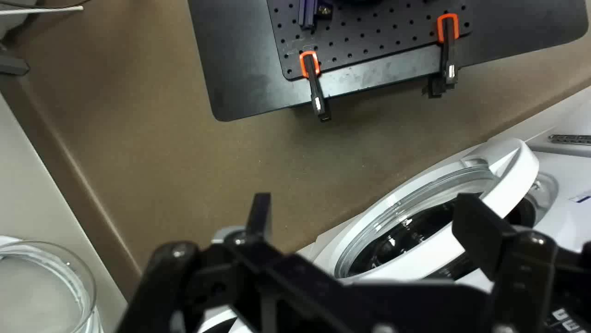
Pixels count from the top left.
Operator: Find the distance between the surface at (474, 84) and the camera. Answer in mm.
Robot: 1190mm
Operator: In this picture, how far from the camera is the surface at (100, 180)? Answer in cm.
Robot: 145.5cm
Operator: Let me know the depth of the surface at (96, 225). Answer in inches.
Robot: 56.6in
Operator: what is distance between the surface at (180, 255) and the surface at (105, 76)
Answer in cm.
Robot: 154.5cm
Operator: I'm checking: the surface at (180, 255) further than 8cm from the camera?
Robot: yes
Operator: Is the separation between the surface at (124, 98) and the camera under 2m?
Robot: yes
